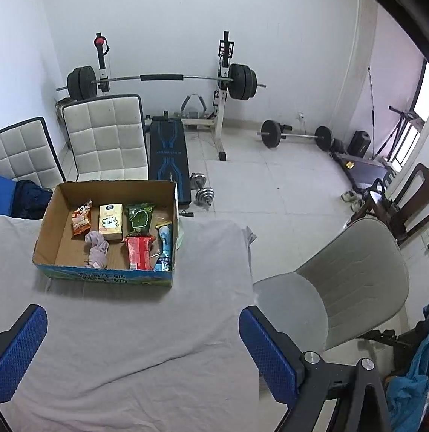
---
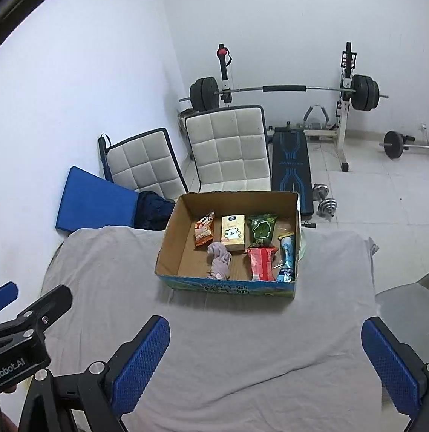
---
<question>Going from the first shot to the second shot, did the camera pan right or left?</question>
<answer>left</answer>
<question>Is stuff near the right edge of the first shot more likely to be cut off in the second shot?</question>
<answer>yes</answer>
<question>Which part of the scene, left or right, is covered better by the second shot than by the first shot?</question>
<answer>left</answer>
